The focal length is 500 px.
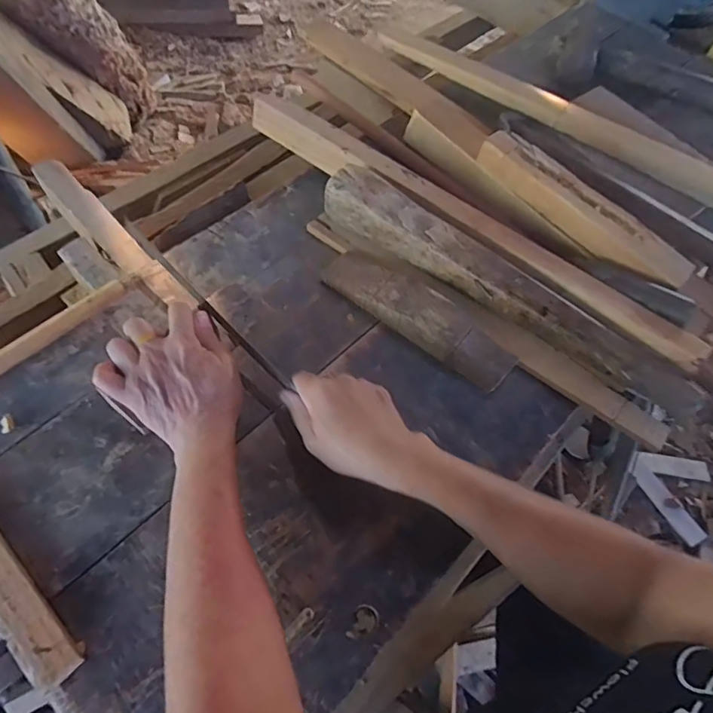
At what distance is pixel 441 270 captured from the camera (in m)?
0.511

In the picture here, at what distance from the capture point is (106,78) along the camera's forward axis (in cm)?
157.8

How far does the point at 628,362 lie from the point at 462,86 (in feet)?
1.544

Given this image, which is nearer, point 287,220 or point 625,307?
point 625,307

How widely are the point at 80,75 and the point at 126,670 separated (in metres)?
1.679

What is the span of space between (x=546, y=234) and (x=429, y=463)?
337 millimetres

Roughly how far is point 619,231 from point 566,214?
57 mm

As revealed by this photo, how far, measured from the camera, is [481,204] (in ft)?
2.004

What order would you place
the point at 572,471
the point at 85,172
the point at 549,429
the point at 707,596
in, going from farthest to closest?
the point at 85,172
the point at 572,471
the point at 549,429
the point at 707,596

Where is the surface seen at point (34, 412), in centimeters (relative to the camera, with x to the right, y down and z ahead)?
(-28.4, 4.9, 44.1)

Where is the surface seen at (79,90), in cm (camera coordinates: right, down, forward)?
(-82.0, -78.7, 148.4)

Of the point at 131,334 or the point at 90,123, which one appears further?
the point at 90,123

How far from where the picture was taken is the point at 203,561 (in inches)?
12.81

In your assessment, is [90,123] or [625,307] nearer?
[625,307]

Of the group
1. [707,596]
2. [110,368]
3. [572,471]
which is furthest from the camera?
[572,471]

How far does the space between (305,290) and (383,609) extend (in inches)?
12.24

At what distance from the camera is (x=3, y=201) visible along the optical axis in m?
1.235

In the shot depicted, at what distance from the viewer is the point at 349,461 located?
38.8 cm

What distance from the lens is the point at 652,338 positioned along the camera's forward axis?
475mm

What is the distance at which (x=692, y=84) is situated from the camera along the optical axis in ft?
2.409

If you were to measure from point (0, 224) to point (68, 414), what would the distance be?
44.10 inches

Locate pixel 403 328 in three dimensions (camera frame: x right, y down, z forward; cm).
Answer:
(4.7, -2.8, 50.4)

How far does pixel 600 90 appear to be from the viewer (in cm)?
72.7
